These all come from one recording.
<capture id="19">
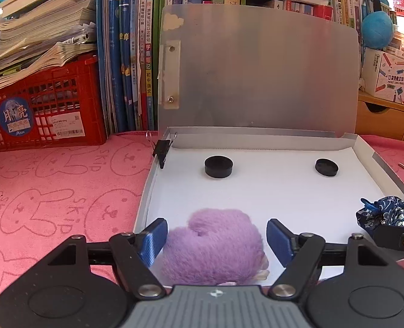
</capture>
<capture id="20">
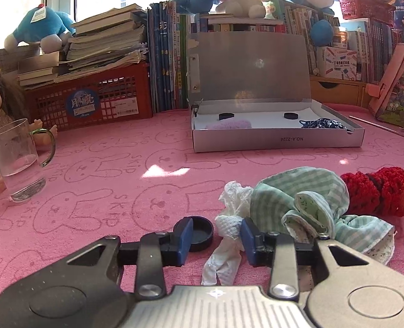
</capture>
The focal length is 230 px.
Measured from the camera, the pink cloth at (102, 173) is 30.1 cm away.
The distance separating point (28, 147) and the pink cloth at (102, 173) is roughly 12.1 cm.
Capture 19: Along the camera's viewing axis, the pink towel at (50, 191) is 23.8 cm out.
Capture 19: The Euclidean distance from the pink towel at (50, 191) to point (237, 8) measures 35.4 cm.
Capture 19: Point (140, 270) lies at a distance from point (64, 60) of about 24.1 cm.
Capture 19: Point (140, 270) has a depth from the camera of 7.1 cm.
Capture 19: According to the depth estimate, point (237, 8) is 27.2 cm from the camera.
